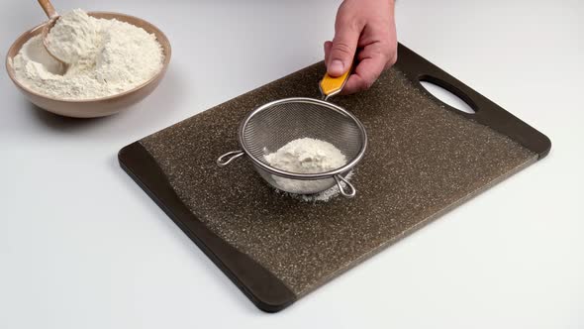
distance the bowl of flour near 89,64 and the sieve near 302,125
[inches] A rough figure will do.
10 inches
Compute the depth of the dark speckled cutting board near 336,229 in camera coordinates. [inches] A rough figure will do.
45 inches
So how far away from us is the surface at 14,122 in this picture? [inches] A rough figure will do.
50 inches
